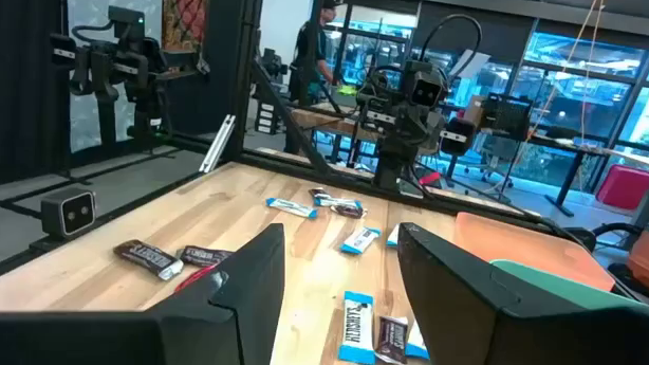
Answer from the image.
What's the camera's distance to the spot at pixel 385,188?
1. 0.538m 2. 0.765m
2.
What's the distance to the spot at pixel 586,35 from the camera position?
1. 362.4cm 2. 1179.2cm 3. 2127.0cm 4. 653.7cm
1.
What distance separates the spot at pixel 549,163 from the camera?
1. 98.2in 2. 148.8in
2.
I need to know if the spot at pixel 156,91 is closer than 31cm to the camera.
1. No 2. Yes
1.
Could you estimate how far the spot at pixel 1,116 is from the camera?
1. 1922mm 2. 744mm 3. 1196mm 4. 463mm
1.
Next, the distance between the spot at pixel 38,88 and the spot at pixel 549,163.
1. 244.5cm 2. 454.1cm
2.
